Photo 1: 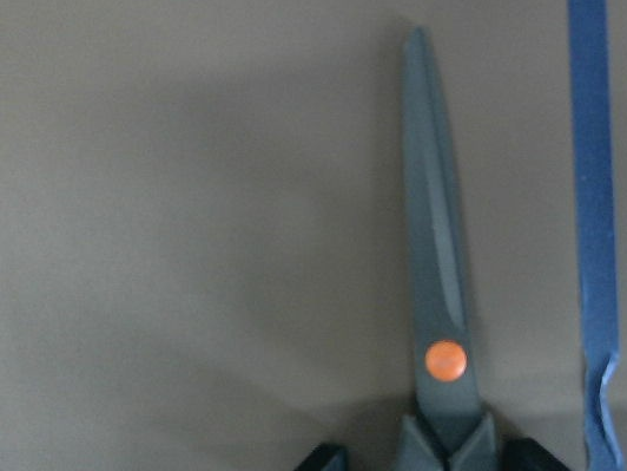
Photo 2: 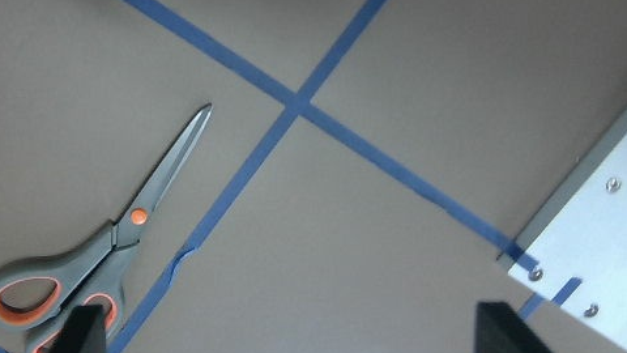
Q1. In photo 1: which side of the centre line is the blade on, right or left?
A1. right

